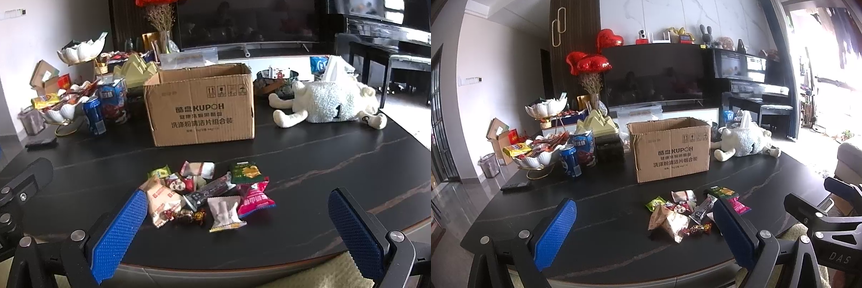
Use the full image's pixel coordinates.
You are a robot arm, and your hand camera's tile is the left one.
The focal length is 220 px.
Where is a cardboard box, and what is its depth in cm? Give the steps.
Position in the image: (204, 105)
Endpoints: (147, 110), (253, 99)
Size in pixels = √((253 − 147)² + (110 − 99)²) = 107 px
Actual size ≈ 23.0 cm
Distance from the camera = focal length × actual size ÷ size in pixels = 220 × 23.0 ÷ 107 = 47.3 cm
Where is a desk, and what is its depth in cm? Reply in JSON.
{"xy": [359, 163], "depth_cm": 39.6}
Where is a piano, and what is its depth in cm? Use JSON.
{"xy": [377, 9], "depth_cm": 156.2}
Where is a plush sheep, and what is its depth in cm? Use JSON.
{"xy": [331, 102], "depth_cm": 52.5}
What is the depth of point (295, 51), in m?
1.715
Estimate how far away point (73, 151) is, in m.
0.491
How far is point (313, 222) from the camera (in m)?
0.288
